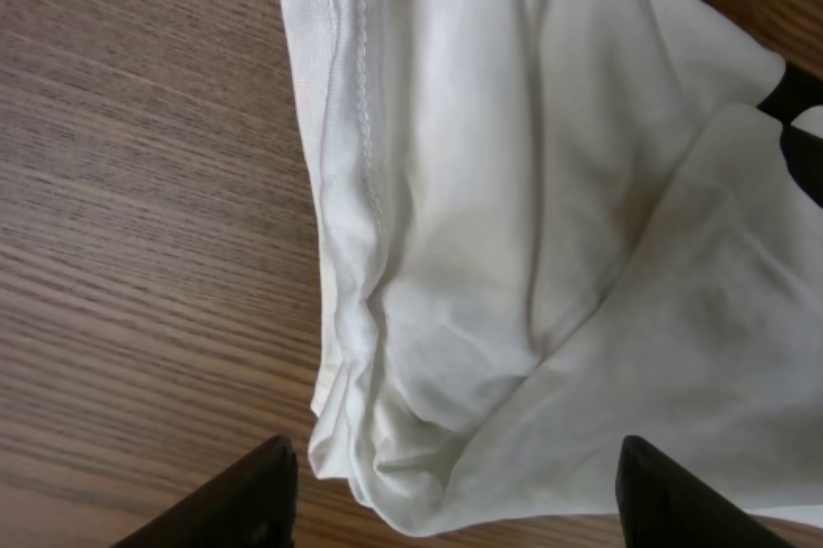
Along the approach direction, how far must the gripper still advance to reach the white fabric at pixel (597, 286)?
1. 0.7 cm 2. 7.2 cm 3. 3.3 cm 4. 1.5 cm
2
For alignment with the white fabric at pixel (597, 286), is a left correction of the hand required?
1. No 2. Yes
1
